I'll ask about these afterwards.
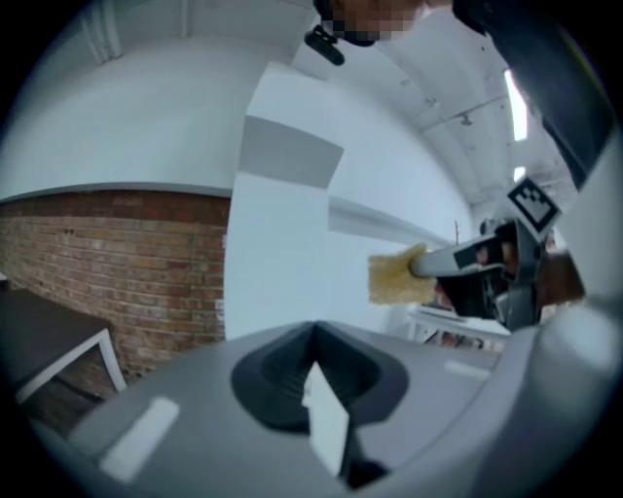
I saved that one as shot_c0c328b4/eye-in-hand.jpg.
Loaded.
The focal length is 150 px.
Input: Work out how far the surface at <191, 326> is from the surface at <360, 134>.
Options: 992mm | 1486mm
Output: 1486mm
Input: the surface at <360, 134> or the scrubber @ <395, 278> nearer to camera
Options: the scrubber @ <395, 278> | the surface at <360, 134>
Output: the scrubber @ <395, 278>
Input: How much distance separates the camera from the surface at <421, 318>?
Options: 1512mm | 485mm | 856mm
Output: 856mm
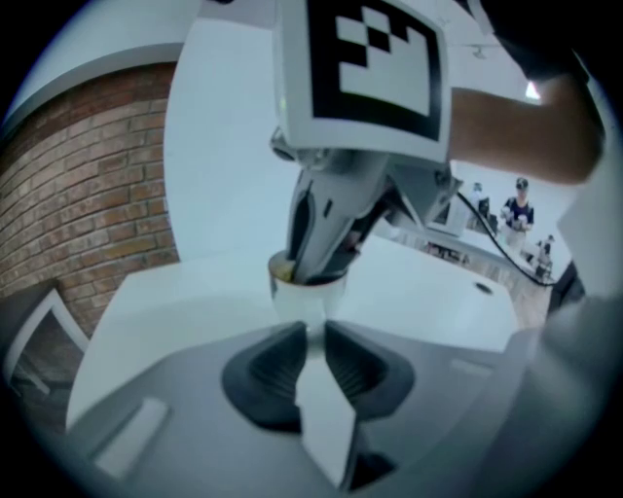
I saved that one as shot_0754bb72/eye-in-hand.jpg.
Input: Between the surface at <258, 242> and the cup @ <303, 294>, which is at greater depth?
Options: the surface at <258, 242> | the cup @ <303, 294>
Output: the surface at <258, 242>
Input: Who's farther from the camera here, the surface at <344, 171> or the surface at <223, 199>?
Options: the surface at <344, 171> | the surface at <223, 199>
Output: the surface at <223, 199>
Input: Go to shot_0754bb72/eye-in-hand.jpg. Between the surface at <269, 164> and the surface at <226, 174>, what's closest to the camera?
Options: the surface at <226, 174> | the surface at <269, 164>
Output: the surface at <226, 174>
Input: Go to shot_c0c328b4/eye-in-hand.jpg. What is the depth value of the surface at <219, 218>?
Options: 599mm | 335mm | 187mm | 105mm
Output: 599mm
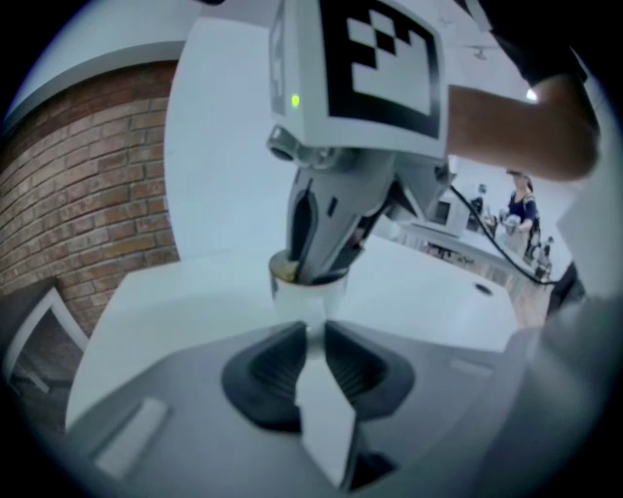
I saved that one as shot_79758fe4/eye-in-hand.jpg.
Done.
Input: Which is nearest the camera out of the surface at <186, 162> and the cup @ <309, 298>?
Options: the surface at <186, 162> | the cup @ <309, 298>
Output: the cup @ <309, 298>
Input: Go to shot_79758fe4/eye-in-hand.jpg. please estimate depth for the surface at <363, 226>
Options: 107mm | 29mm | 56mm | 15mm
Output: 107mm
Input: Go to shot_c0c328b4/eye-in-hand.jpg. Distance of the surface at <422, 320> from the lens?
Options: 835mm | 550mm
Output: 835mm
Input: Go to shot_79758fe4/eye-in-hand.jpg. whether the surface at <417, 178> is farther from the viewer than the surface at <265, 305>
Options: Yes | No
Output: No
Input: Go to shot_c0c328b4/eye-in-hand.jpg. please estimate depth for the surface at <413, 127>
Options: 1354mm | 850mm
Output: 1354mm
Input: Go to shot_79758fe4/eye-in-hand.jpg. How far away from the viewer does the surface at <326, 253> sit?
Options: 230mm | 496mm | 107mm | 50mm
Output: 107mm
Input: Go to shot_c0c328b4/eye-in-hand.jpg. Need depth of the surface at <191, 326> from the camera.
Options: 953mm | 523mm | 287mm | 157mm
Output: 523mm
